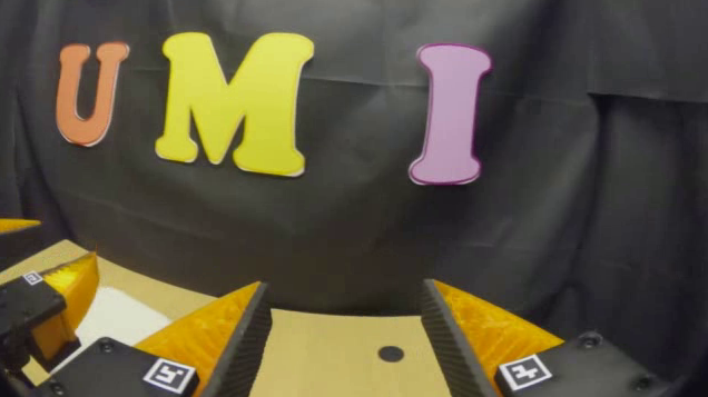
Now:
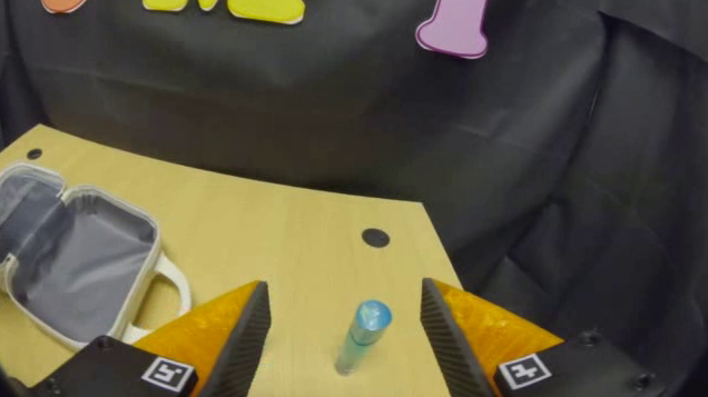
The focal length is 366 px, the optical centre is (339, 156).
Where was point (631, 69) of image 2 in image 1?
[629, 141]
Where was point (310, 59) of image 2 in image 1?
[315, 207]
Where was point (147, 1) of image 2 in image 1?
[160, 150]
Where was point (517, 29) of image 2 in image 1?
[509, 139]
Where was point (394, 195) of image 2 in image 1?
[410, 311]
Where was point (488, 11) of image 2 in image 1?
[477, 134]
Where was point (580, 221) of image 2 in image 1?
[600, 306]
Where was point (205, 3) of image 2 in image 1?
[213, 157]
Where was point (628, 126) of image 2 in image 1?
[633, 207]
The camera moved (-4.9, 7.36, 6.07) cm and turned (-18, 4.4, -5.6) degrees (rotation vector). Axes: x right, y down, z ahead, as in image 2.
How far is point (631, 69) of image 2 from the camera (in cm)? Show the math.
Match in image 1: (629, 141)
Lens distortion: too large to triangulate
Depth: about 69.0 cm
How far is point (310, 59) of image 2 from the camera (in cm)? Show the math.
Match in image 1: (315, 207)
Lens distortion: too large to triangulate
Depth: about 68.2 cm
